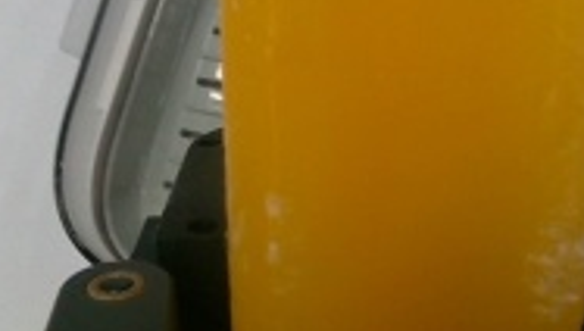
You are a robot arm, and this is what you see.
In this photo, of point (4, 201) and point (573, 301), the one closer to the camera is point (573, 301).
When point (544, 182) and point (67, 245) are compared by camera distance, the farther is point (67, 245).
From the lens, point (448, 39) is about 6.8 centimetres away.
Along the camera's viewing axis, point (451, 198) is 6.9 centimetres out.
